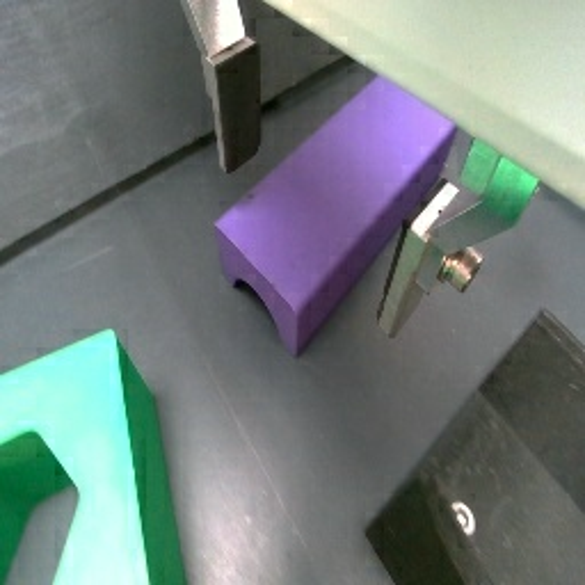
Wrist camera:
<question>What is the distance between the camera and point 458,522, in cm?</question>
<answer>9.6</answer>
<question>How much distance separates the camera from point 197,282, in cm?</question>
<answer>20.9</answer>
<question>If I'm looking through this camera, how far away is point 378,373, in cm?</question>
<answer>18.5</answer>
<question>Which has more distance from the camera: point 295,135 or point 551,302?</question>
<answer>point 295,135</answer>
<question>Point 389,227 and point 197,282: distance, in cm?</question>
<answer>11.4</answer>
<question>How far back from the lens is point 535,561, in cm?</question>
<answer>14.4</answer>
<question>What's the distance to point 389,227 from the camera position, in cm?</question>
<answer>20.8</answer>
